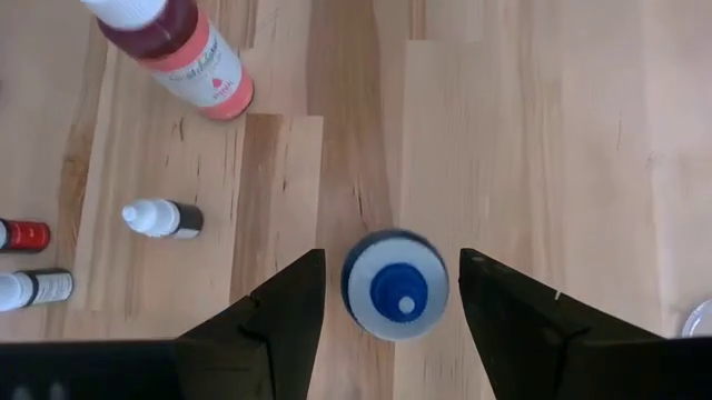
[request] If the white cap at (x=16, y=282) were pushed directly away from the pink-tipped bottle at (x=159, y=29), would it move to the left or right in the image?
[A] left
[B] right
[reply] A
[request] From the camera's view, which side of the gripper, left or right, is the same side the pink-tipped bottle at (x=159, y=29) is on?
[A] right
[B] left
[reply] B
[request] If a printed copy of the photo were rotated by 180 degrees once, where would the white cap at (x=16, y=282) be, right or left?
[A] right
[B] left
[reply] A
